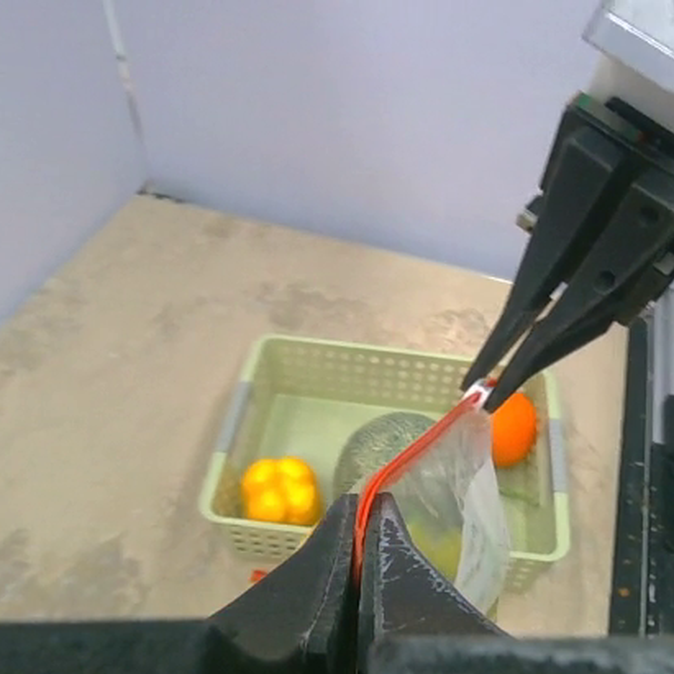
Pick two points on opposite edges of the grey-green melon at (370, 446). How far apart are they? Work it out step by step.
Physical span ≈ 8.3 cm
Edges: (335, 474), (414, 413)
Apparent span = sqrt((414 - 335)^2 + (474 - 413)^2) = 100 px
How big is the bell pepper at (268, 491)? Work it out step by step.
Physical span ≈ 6.3 cm
Edges: (241, 491), (318, 491)
Apparent span = 318 - 241 = 77 px
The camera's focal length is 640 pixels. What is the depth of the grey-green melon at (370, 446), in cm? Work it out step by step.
Distance from the camera = focal length * physical span / apparent span = 640 * 8.3 / 100 = 53.1 cm
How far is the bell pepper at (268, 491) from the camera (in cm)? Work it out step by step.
Distance from the camera = focal length * physical span / apparent span = 640 * 6.3 / 77 = 52.4 cm
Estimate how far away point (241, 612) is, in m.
0.080
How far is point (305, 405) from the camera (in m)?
0.677
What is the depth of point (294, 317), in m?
0.768
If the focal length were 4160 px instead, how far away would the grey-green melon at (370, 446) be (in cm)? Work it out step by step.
Distance from the camera = focal length * physical span / apparent span = 4160 * 8.3 / 100 = 345.3 cm
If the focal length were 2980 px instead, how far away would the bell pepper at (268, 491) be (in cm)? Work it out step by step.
Distance from the camera = focal length * physical span / apparent span = 2980 * 6.3 / 77 = 243.8 cm
